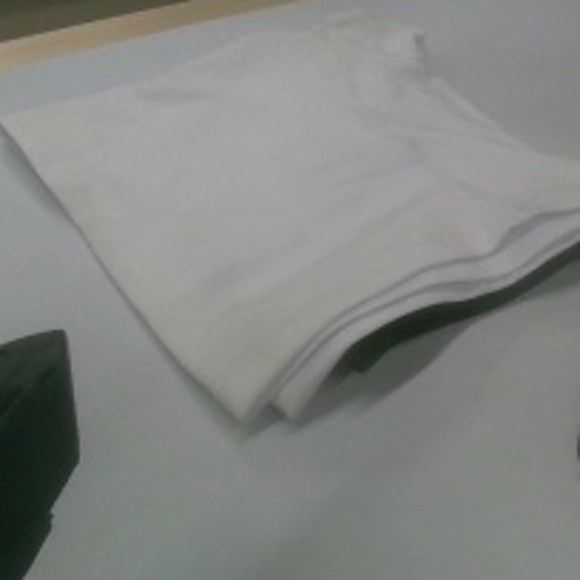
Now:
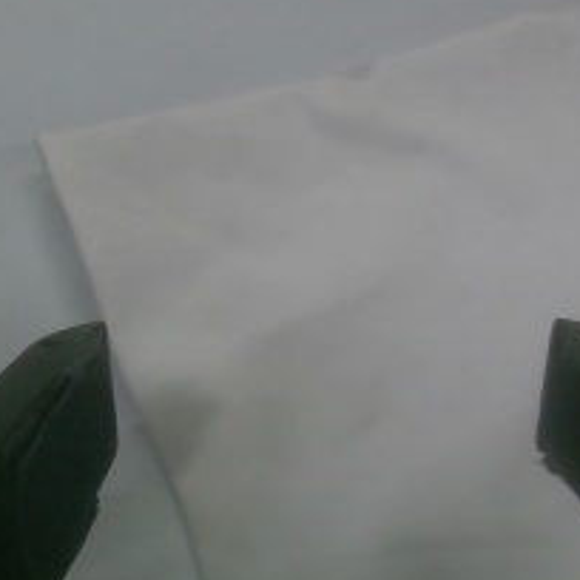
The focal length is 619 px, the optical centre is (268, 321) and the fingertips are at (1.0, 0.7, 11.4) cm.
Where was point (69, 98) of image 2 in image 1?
[15, 107]
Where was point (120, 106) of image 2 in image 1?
[43, 105]
